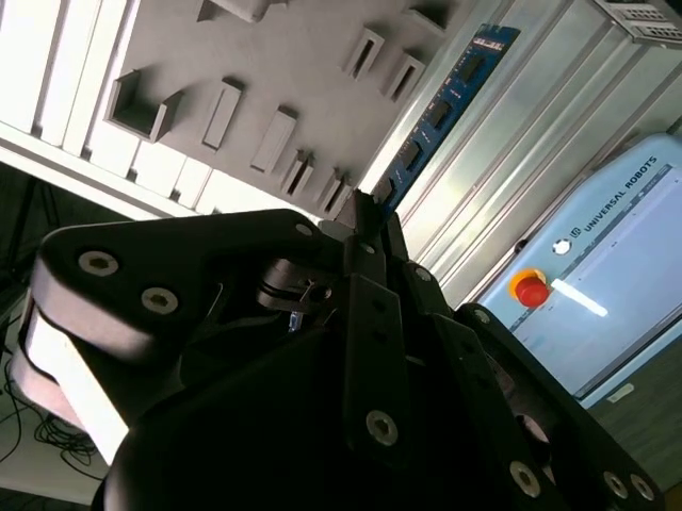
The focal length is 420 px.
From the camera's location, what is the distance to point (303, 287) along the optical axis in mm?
113

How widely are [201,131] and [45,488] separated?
220.0 centimetres

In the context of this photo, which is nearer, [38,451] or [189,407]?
[189,407]

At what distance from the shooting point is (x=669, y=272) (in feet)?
1.376

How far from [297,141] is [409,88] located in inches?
4.00

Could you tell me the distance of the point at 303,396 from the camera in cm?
7.3

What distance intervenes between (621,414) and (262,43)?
243.1cm

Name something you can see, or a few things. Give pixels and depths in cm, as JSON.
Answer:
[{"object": "ram", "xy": [439, 106], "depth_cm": 14.9}]

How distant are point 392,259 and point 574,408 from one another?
6.4 cm

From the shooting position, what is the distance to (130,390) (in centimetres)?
6.8

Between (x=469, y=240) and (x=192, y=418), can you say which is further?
(x=469, y=240)

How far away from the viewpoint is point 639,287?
0.429 m

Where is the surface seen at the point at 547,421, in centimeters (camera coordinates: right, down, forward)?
(5.0, 4.1, 10.1)

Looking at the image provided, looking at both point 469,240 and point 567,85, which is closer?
point 567,85

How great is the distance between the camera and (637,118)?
1.209 feet

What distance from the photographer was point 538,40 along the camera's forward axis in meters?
0.331

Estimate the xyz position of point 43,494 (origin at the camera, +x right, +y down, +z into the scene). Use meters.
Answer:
(-1.309, 1.072, 1.845)

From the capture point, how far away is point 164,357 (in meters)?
0.071
